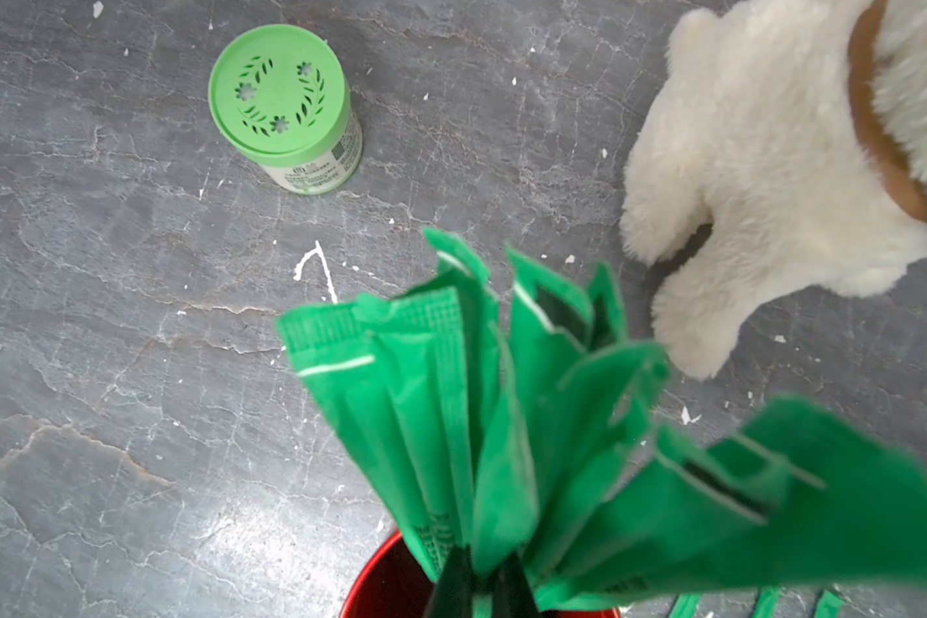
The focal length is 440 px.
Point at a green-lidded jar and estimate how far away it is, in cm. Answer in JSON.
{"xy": [278, 91], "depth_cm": 22.1}
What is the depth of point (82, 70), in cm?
27.0
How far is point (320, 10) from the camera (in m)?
0.280
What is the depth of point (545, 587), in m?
0.097
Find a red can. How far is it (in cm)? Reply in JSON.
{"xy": [382, 613], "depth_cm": 15.5}
